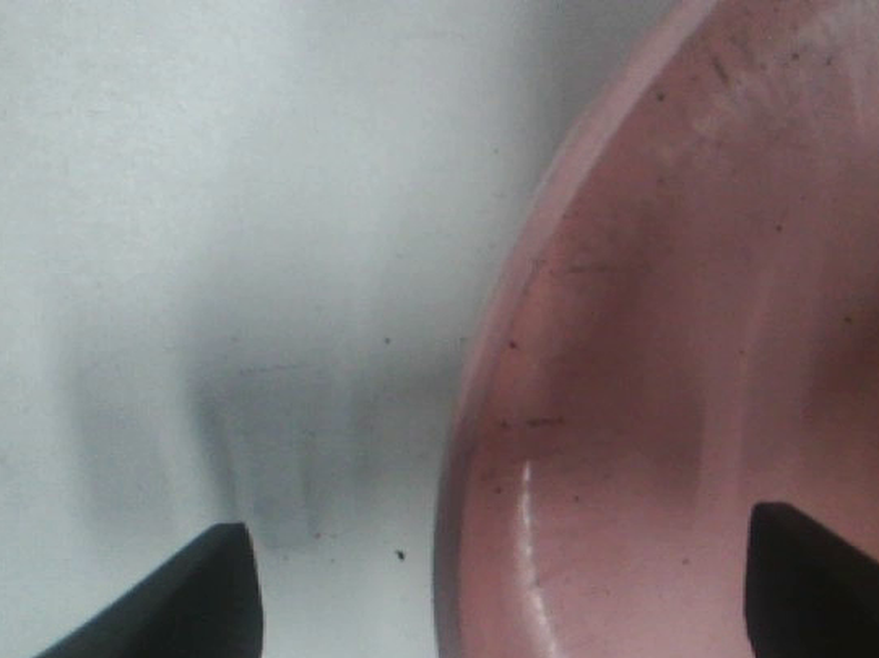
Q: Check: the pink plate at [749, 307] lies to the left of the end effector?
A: No.
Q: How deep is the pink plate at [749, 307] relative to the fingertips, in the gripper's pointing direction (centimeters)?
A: 2.0
